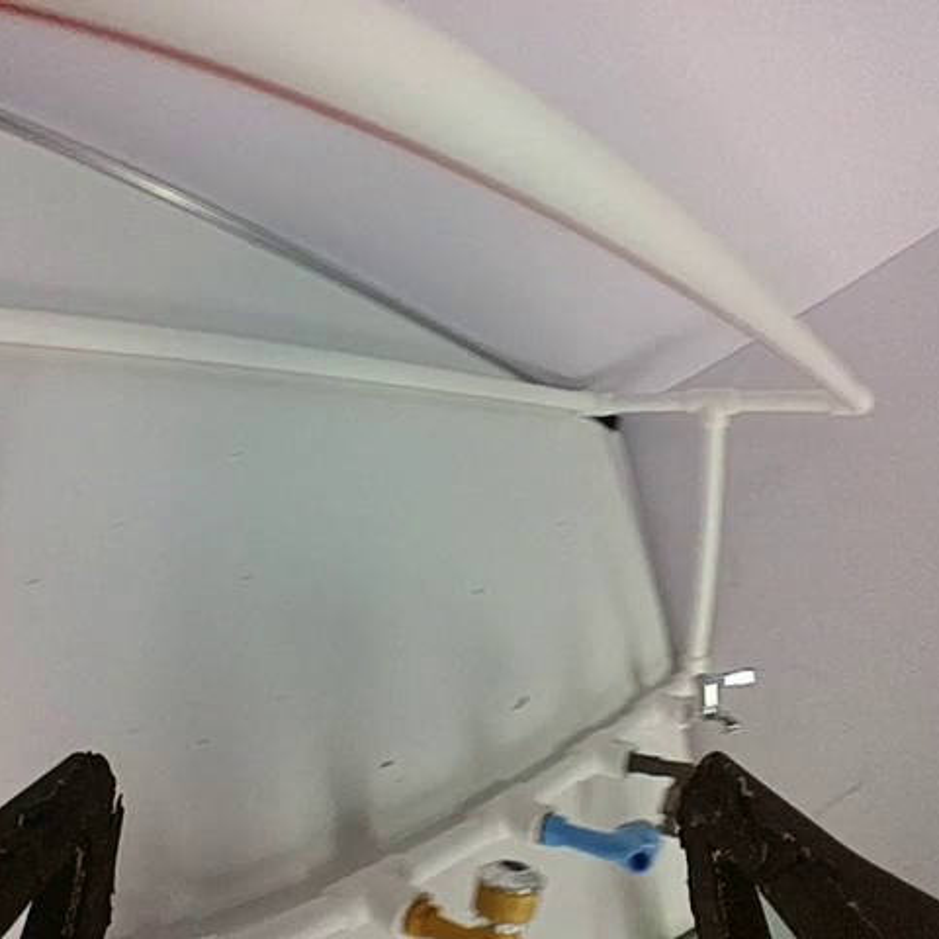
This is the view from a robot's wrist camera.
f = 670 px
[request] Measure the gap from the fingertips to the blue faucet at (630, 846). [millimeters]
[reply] Estimated at 413 mm.
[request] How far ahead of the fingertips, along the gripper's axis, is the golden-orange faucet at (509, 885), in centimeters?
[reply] Estimated 11.7 cm.
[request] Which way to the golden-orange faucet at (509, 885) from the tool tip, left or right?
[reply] Right.
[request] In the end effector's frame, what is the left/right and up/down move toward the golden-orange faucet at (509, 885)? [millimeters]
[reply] The gripper should go 56 mm to the right and 255 mm down.
